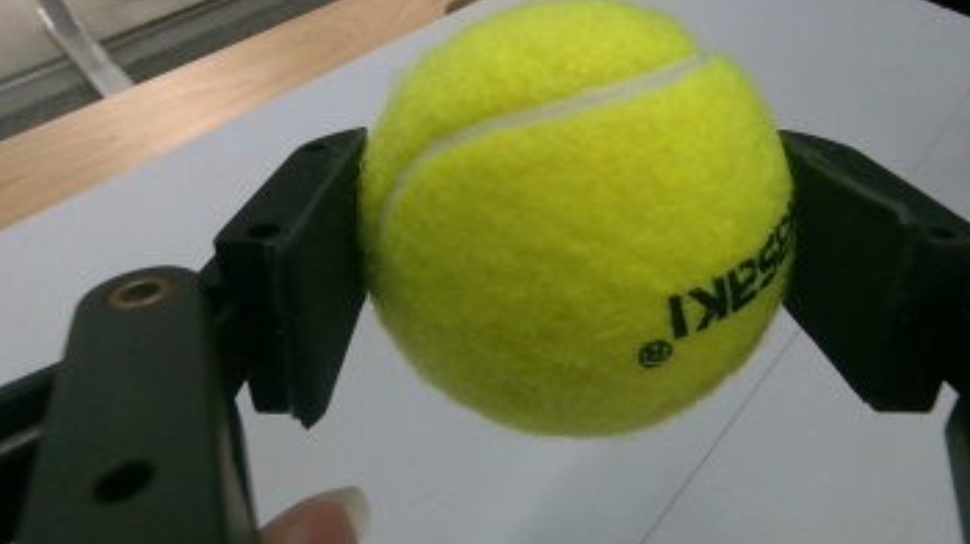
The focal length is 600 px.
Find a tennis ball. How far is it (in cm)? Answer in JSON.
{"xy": [578, 214], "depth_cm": 7.8}
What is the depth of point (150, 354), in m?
0.064
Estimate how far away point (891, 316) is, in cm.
8.2
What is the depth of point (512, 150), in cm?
7.8
